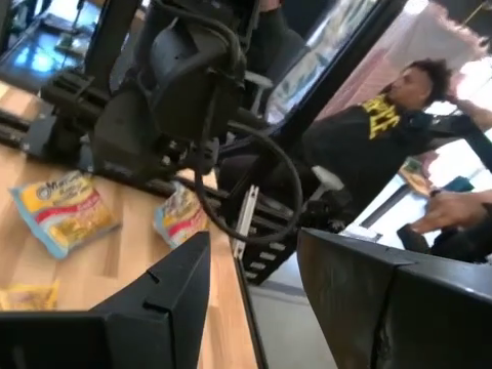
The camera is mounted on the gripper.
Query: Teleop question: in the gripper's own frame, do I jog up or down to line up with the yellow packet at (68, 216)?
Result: Down
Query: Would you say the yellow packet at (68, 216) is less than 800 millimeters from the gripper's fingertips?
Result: Yes
